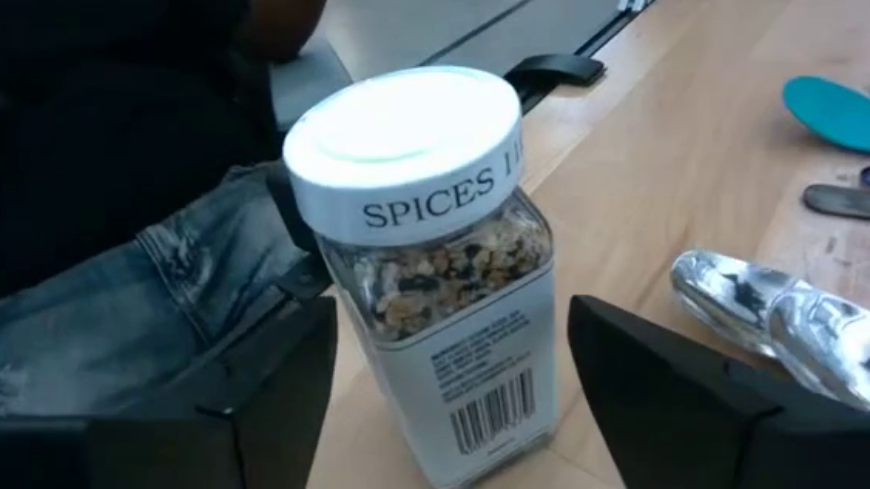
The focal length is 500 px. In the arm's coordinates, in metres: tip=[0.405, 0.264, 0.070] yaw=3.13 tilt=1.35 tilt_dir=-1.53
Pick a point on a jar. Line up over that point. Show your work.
Jar: at (465, 374)
Where the gripper would land: (452, 313)
Error right in the picture ≈ 0.001 m
Error up in the picture ≈ -0.010 m
Picture right, in the arm's axes = (cos(yaw), sin(yaw)) = (cos(3.13), sin(3.13)) = (-1.000, 0.012)
Picture up, in the arm's axes = (-sin(yaw), cos(yaw)) = (-0.012, -1.000)
Move = error right × picture right + error up × picture up = 0.001 × (-1.000, 0.012) + (-0.010) × (-0.012, -1.000) = (-0.001, 0.010) m
New position = tip + move = (0.405, 0.264) + (-0.001, 0.010) = (0.404, 0.274) m
Distance to move = √((-0.001)² + 0.010²) = 0.010 m
Already lined up (within 0.02 m)? 0.010 < 0.02, so yes
